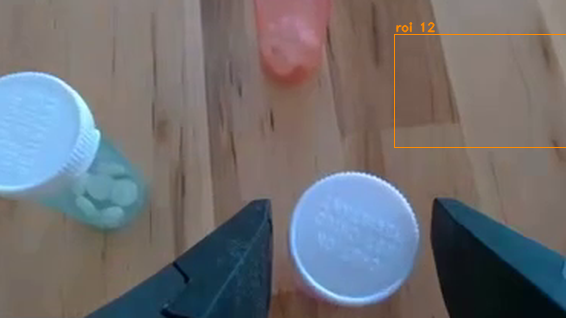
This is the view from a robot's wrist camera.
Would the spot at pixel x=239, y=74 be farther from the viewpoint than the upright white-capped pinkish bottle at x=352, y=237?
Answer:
Yes.
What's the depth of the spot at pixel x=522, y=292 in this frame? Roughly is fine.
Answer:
Close to 7 cm.
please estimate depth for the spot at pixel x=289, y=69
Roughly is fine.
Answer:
Approximately 17 cm.
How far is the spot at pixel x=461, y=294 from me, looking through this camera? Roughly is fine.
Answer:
Close to 9 cm.
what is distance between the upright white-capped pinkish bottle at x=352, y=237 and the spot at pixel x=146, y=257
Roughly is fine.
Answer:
They're about 8 cm apart.
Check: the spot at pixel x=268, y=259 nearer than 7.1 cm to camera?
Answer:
No.
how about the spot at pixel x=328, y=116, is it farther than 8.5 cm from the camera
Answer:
Yes.
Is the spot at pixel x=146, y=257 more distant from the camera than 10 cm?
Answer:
Yes.
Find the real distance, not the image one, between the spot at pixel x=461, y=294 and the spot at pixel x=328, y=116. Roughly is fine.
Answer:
It comes to 9 cm.
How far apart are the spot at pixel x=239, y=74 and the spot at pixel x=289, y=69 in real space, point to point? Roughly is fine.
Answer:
They're about 2 cm apart.
